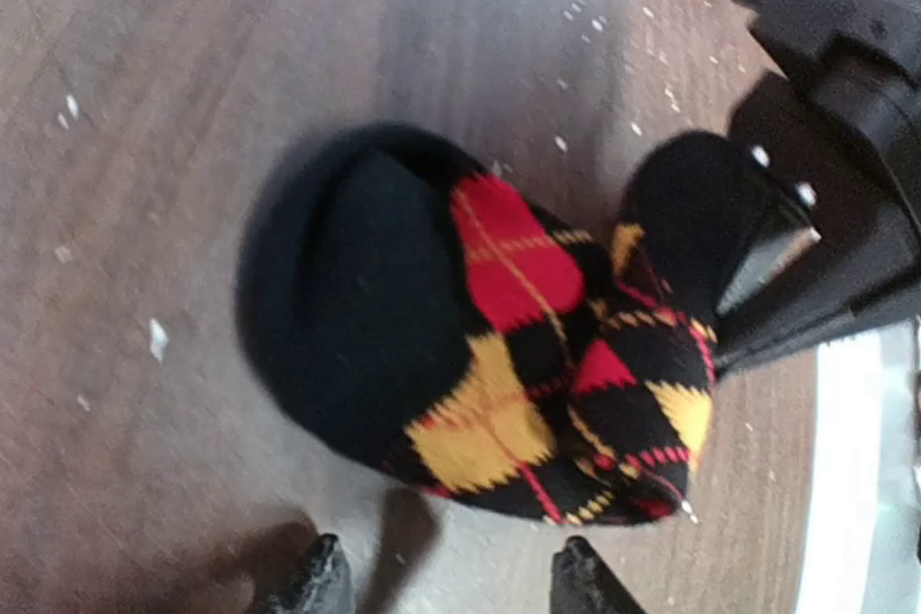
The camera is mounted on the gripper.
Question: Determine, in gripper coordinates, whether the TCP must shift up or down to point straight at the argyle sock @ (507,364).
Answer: In the gripper's frame, pointing straight at the argyle sock @ (507,364) requires the gripper to move up.

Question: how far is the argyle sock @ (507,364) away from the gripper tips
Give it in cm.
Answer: The straight-line distance between the gripper tips and the argyle sock @ (507,364) is 4.4 cm.

